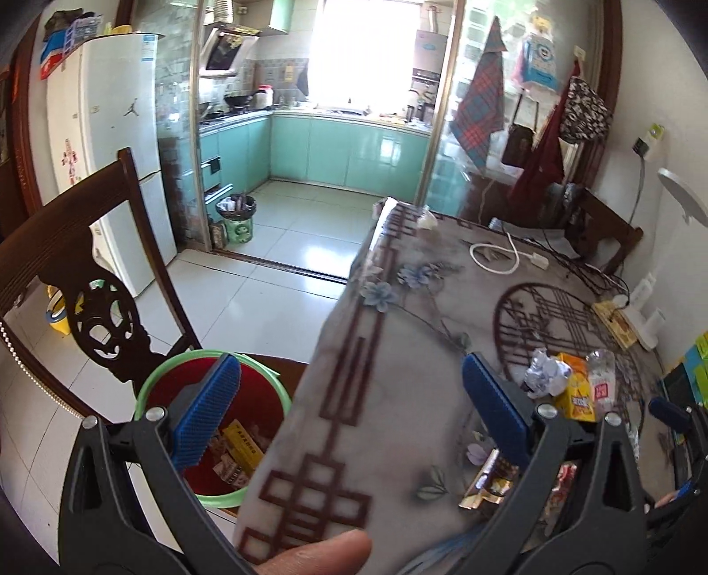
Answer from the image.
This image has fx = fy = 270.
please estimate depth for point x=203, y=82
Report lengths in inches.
Its depth is about 68.9 in.
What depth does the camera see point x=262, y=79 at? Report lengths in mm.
I'd estimate 2487 mm.
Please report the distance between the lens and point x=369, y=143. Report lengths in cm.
Estimated at 237.1 cm.
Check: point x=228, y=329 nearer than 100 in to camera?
Yes.
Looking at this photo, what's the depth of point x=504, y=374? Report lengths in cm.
32.4 cm, roughly.
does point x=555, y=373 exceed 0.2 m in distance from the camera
Yes.
